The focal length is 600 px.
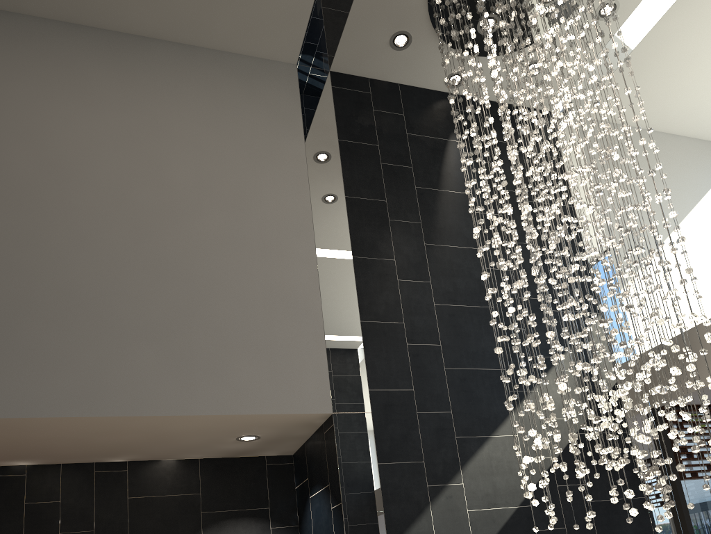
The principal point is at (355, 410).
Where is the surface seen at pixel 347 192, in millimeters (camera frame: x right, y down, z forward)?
(-66, -1789, 4918)

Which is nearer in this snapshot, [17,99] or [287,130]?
[17,99]

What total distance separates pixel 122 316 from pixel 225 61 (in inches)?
96.9

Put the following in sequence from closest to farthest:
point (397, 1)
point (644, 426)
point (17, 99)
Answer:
point (644, 426) → point (17, 99) → point (397, 1)

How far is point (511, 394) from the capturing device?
4.84 m

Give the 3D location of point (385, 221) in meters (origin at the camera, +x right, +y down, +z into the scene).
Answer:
(0.25, -1.57, 4.96)

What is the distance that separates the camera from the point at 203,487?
16.8 ft

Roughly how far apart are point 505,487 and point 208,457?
2.51m

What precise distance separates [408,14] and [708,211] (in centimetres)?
382

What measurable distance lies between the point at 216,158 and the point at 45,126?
1.19 metres

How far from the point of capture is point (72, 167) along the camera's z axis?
4.22 metres

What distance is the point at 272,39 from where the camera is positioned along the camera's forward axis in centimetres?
490

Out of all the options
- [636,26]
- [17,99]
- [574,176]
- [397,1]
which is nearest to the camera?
[574,176]

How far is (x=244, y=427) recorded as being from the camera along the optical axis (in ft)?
14.4

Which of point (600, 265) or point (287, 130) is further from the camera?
point (600, 265)

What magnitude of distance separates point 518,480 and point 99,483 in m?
3.35

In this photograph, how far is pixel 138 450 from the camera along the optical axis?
4.69 metres

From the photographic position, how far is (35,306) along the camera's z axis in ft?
12.7

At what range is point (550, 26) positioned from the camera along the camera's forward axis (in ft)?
15.3

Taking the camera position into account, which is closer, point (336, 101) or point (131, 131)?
point (131, 131)

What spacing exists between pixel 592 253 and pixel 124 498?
12.8ft

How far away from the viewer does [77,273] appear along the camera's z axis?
4010mm

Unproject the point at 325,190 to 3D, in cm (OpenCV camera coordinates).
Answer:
(-24, -179, 486)
